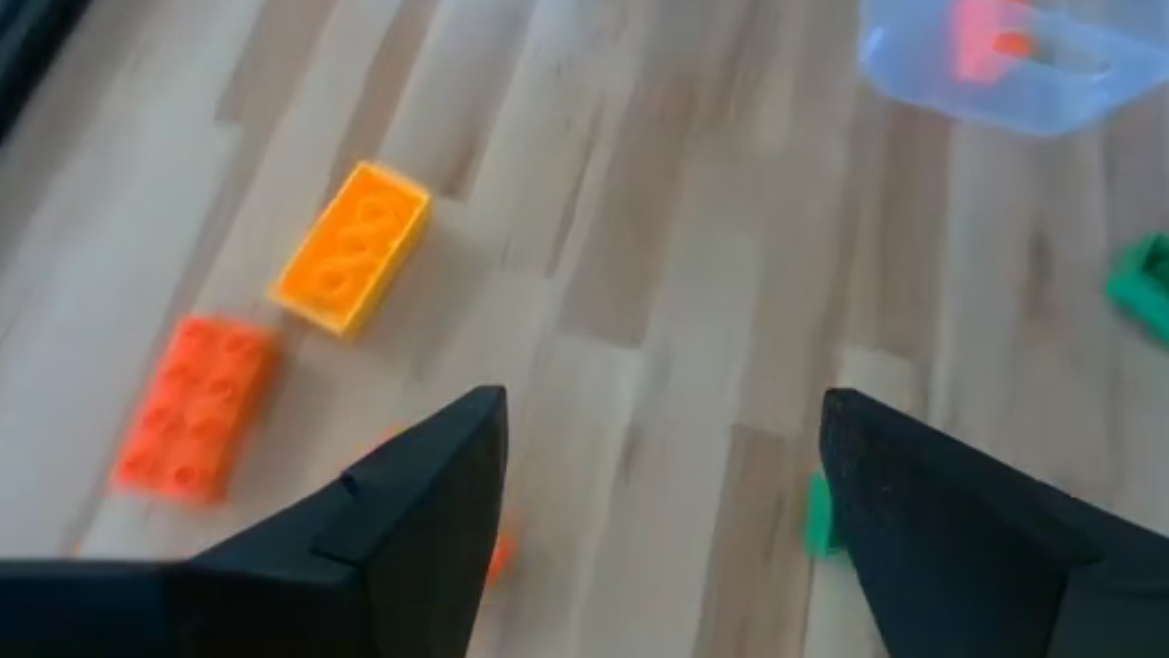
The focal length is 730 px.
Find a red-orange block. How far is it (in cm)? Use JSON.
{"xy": [217, 362], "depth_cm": 25.9}
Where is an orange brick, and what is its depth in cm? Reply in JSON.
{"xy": [976, 39], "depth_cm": 32.1}
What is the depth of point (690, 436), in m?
0.300
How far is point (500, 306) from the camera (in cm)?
30.4
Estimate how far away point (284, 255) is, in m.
0.296
